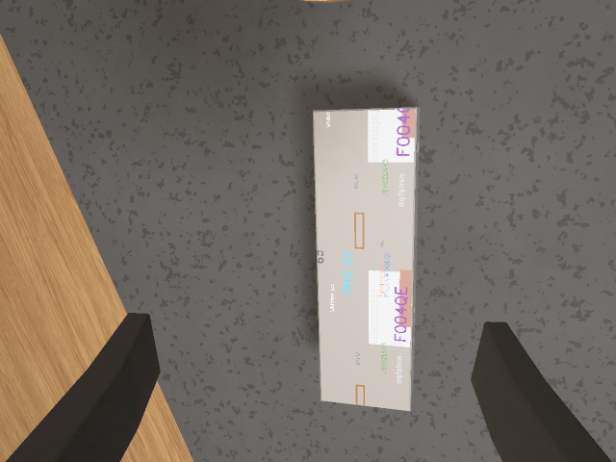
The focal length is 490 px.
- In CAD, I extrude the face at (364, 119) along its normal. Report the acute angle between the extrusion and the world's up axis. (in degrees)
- 0°.
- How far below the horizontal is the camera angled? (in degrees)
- 70°.
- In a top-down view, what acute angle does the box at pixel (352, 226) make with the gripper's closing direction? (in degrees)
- 87°.
